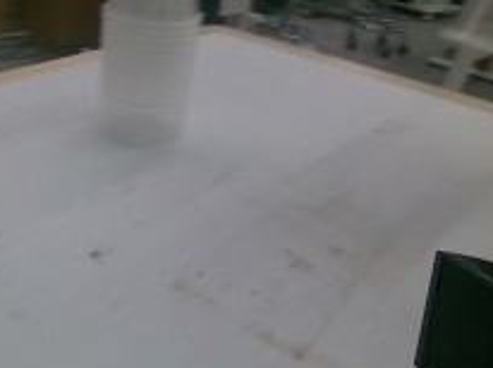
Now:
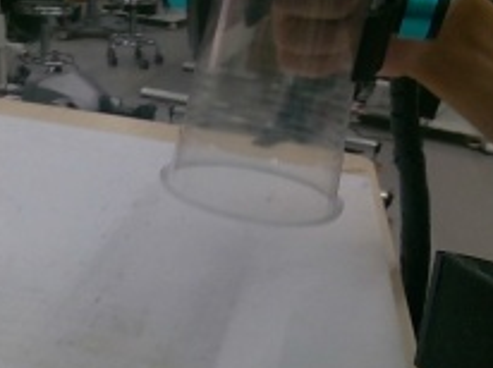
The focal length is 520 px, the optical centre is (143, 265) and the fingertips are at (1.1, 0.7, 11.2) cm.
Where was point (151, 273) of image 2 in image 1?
[387, 180]
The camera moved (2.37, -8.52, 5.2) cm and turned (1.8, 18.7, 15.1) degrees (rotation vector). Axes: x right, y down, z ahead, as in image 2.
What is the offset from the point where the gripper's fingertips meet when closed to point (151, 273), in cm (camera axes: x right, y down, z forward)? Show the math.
In image 1: (387, 180)
Lens distortion: small
With the camera's turn undone = (387, 180) rotated by (-1.8, -18.7, -15.1) degrees = (178, 169)
Shift in y = 169 - 273 = -104 px
Pixels from centre = 169 - 265 = -96 px
Depth = (focal length * move down - pixels from centre * move ahead) / shift = (520 * (-8.52) - (-96) * 5.2) / (-104) = (-4430.4 - (-499.2)) / (-104) = -3931.2 / (-104) = 37.8 cm
Right of the camera = (x - centre x) * depth / focal length = (151 - 143) * 37.8 / 520 = 0.6 cm
Down from the camera = (y - centre y) * depth / focal length = (273 - 265) * 37.8 / 520 = 0.6 cm
Offset = (right, down, depth) - fingertips = (0.6, 0.6, 37.8) - (1.1, 0.7, 11.2) = (-0.5, -0.1, 26.6) cm
Would the fingertips close on that exact spot? no
